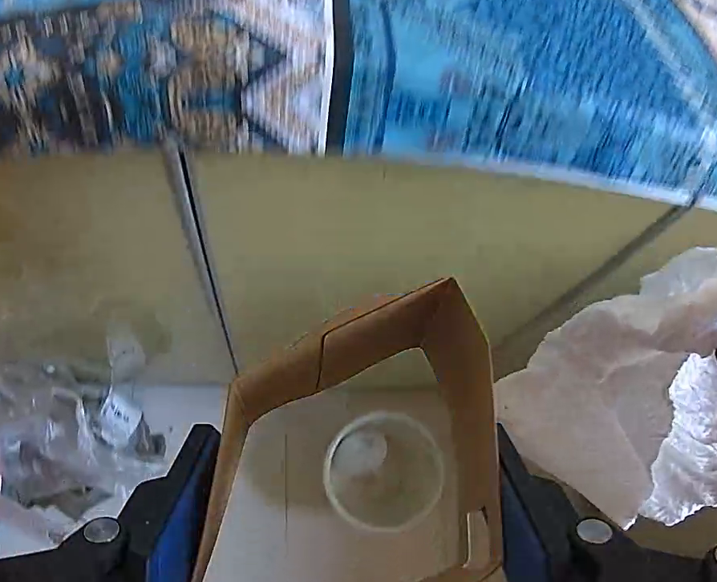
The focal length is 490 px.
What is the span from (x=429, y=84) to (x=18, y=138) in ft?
0.601

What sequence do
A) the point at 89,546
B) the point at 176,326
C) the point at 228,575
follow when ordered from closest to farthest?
1. the point at 89,546
2. the point at 176,326
3. the point at 228,575

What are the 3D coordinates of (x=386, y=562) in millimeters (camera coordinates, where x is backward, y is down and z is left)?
(-761, 468, -50)

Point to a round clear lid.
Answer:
(385,471)

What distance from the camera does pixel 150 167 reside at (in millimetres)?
255

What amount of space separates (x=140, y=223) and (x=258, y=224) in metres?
0.081

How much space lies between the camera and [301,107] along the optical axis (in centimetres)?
18.9

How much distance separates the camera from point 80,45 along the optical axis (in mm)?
156

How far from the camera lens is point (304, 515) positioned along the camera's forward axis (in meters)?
0.771

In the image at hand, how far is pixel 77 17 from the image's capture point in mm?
162

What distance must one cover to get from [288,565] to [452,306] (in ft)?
2.564

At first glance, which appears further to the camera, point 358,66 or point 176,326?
point 176,326

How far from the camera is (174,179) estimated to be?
0.875 ft

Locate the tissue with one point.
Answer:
(654, 371)

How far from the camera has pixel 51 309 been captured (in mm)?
447

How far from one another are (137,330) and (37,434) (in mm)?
266

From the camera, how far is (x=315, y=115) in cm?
19.3

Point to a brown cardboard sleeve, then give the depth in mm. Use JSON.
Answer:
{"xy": [460, 386], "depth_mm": 118}

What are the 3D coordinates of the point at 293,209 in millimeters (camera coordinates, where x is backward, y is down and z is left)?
(-307, -51, 41)

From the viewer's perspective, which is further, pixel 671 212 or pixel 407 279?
pixel 407 279
